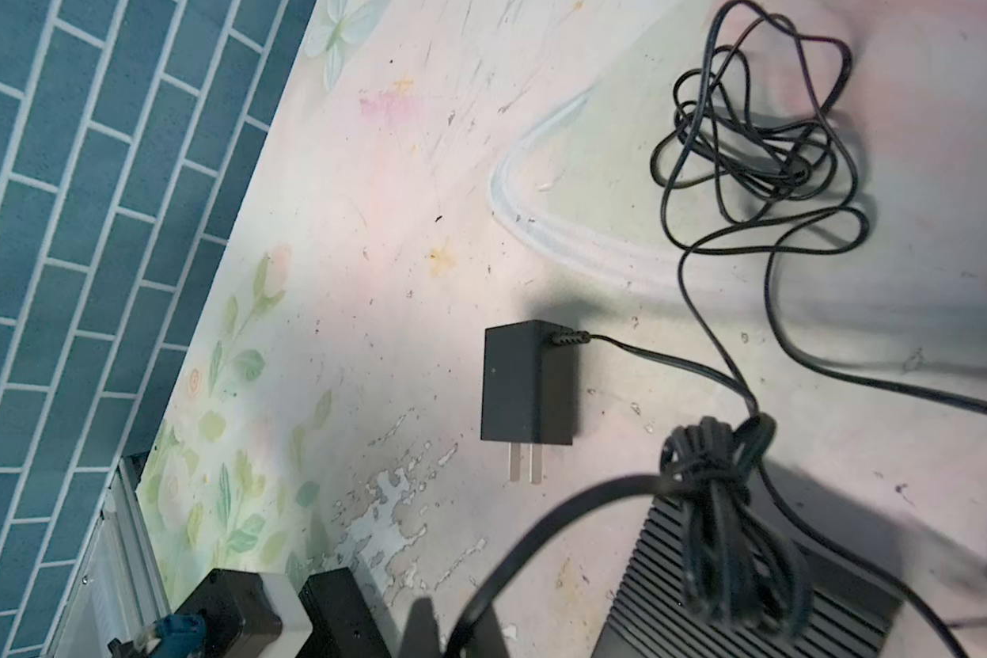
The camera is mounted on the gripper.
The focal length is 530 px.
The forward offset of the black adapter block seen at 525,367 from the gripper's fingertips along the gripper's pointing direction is 13.8cm.
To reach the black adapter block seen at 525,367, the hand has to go right.
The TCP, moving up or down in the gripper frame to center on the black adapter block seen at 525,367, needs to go 3.5cm down.
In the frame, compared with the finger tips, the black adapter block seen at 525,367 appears higher.
